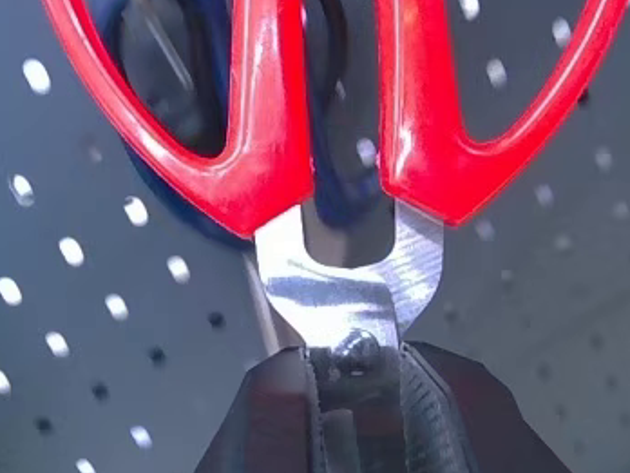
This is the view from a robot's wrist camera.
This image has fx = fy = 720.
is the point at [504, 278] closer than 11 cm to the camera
No
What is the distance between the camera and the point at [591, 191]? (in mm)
The depth is 251 mm.
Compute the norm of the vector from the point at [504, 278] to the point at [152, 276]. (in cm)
It's about 12.4 cm.
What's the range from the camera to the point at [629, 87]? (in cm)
I'd estimate 23.7 cm.
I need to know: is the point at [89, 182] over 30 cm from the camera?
No
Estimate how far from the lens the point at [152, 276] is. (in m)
Roughly 0.221 m from the viewpoint.
